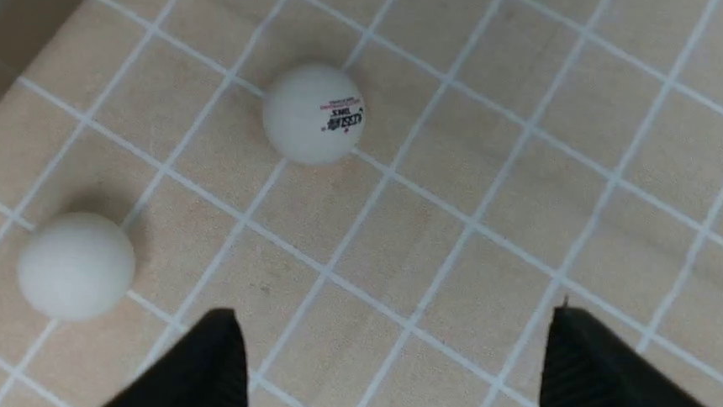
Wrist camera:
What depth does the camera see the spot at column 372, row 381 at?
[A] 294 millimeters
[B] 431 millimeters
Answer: [A] 294 millimeters
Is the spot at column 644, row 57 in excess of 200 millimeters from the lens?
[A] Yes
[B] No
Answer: [A] Yes
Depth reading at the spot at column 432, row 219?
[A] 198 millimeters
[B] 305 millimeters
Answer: [B] 305 millimeters
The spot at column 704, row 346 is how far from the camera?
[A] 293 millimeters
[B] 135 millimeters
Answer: [A] 293 millimeters
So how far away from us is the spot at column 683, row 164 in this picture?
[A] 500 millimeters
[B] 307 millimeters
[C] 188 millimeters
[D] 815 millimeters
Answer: [B] 307 millimeters
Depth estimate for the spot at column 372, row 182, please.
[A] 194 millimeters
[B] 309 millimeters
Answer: [B] 309 millimeters
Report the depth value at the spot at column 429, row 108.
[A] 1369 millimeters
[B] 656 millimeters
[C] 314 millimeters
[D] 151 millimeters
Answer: [C] 314 millimeters
